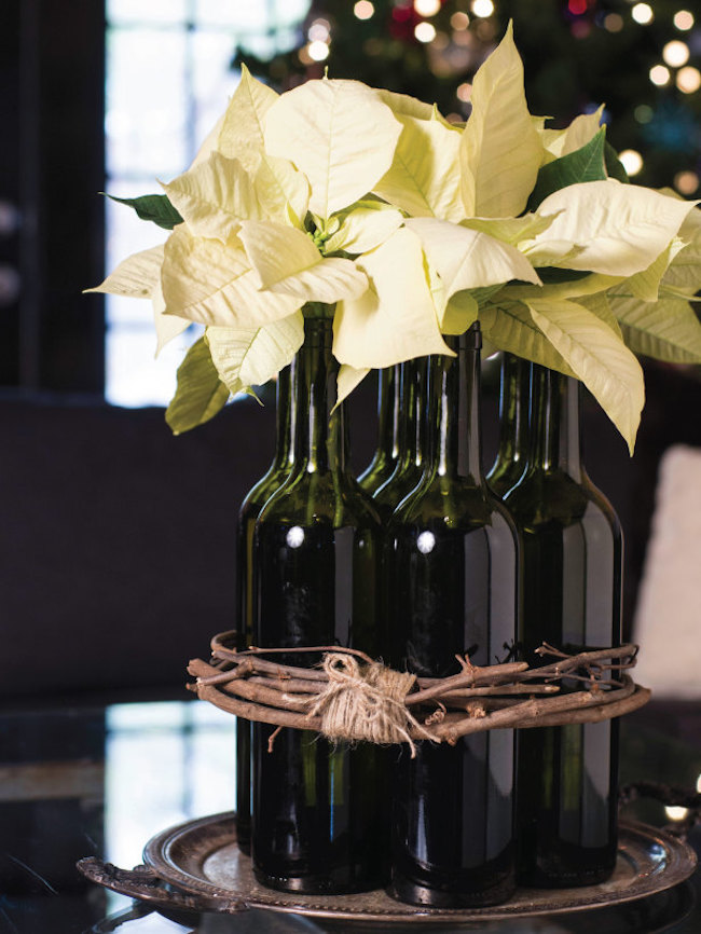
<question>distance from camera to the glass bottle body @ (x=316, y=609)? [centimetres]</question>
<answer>Maybe 91.2 cm.</answer>
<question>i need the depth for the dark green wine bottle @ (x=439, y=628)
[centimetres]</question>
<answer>88.2 cm.</answer>
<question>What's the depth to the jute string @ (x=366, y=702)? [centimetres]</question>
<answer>That's 85.4 cm.</answer>
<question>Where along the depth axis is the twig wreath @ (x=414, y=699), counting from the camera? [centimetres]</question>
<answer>The camera is 85.2 cm from the twig wreath @ (x=414, y=699).</answer>
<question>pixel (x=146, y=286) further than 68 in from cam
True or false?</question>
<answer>False.</answer>
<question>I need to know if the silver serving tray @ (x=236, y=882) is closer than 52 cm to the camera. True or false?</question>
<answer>False.</answer>
